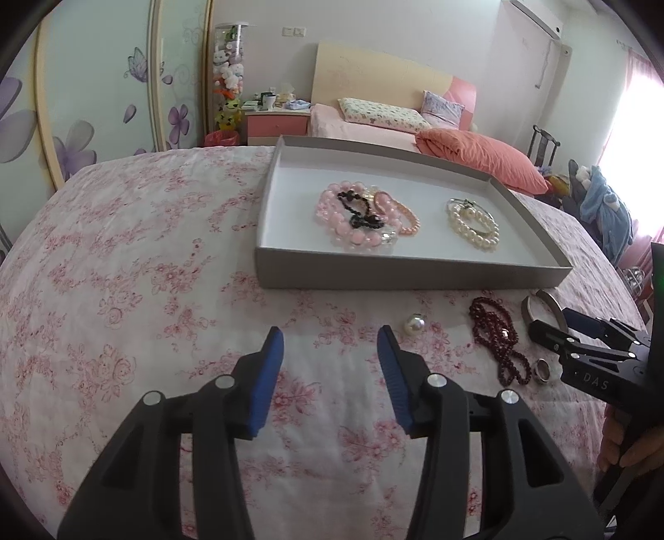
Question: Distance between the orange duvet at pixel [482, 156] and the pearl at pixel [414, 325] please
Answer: 48.2 in

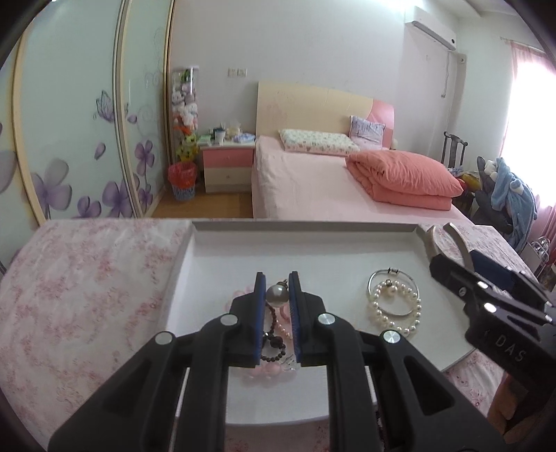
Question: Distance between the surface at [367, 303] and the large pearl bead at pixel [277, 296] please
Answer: 5.1 in

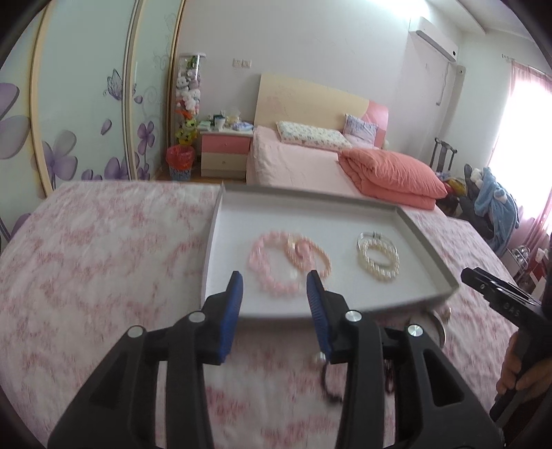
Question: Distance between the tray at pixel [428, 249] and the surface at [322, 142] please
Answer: 62.9 in

